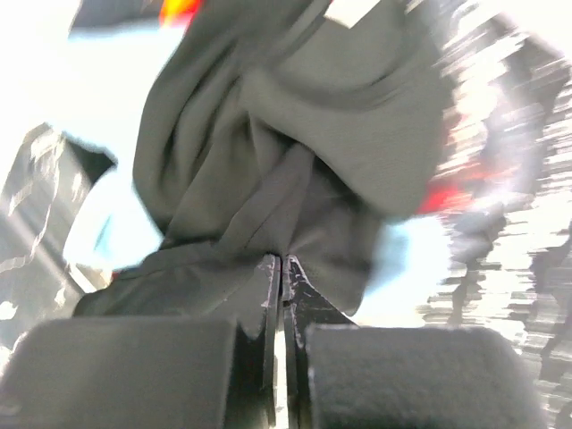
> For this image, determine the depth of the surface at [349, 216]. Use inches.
8.6 inches.
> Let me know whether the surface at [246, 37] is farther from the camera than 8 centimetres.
Yes.
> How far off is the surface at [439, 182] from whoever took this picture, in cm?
29.0 centimetres.
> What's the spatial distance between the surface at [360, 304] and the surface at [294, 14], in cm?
18.4 centimetres.
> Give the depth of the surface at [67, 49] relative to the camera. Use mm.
221 millimetres.
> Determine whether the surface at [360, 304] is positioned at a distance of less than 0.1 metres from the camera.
No.
